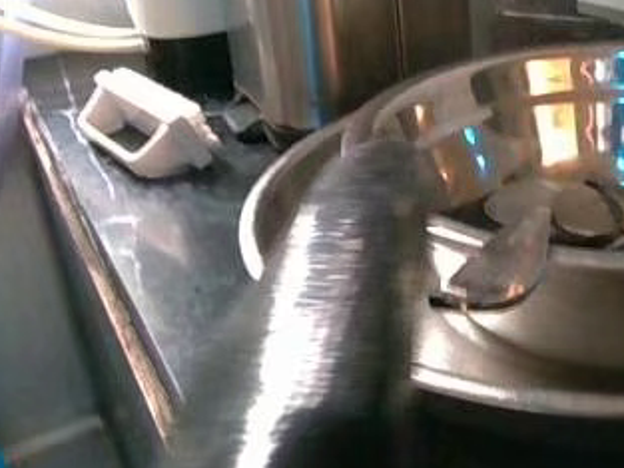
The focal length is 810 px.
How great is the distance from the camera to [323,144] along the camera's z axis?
24.6cm

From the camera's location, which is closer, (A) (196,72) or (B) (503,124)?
(B) (503,124)

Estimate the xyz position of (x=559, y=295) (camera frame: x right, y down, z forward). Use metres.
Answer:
(0.052, 0.013, 0.163)

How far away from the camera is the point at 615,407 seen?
12.8 cm

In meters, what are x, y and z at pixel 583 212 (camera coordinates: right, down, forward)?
(0.076, -0.006, 0.216)

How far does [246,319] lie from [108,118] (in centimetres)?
30.0

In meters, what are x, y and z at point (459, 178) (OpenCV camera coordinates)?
(0.043, -0.016, 0.227)

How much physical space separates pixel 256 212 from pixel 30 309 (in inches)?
12.43

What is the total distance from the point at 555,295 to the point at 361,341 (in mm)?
112

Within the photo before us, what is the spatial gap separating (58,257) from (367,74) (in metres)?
0.253

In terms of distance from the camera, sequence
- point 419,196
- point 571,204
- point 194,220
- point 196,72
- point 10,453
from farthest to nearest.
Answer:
point 10,453 → point 196,72 → point 194,220 → point 571,204 → point 419,196

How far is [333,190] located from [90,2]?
0.452 meters

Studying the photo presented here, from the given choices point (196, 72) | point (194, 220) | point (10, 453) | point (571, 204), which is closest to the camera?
point (571, 204)

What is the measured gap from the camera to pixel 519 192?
226mm

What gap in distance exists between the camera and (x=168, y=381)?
209 mm

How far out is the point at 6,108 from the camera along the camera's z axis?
0.429 m

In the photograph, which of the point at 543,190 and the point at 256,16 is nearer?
the point at 543,190

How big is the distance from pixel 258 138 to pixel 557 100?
142 millimetres

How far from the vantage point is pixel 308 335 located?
6.2 cm

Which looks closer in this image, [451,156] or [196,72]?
[451,156]

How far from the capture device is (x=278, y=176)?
22.9cm

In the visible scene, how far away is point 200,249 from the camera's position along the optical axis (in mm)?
265

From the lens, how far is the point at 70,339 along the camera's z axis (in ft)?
1.670
